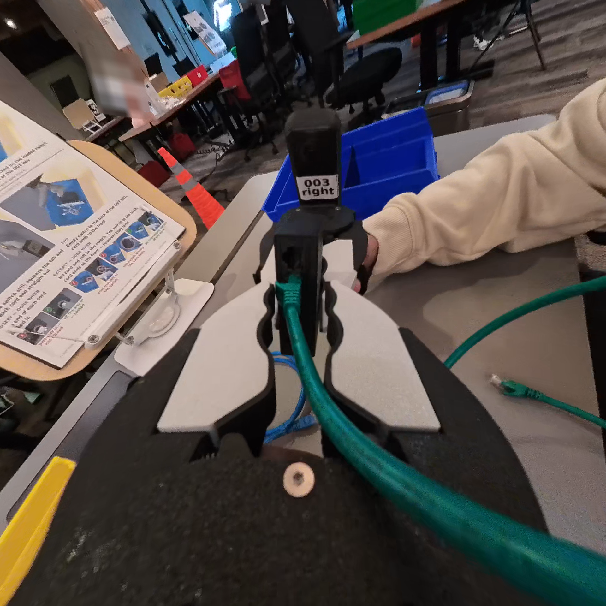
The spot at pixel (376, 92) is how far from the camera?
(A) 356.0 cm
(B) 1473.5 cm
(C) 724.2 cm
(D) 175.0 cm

D

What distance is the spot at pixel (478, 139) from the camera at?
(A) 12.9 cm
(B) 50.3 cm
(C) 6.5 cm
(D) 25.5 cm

B

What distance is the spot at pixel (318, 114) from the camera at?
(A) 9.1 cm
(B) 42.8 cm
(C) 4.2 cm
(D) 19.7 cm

D

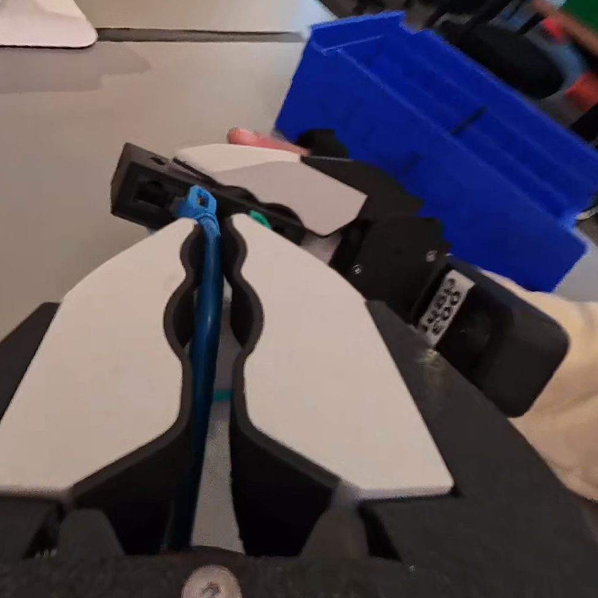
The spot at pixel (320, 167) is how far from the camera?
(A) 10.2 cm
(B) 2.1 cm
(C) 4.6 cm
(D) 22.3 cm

D

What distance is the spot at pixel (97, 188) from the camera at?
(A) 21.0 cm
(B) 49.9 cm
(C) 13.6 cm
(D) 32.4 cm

D

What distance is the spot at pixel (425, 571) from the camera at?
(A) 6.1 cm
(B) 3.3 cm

A

